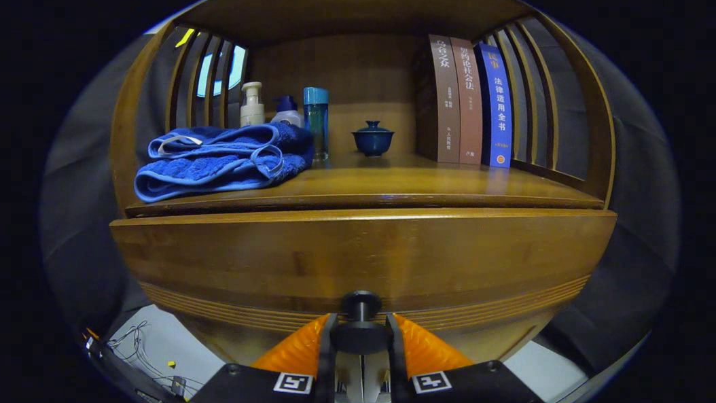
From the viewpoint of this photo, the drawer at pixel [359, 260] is 126 mm away.
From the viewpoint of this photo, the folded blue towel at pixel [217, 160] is 161 mm away.
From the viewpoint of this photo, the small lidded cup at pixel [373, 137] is 341 mm away.
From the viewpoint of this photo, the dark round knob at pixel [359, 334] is 96 mm away.
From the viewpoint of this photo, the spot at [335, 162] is 303 mm away.
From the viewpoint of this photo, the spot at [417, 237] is 121 mm away.
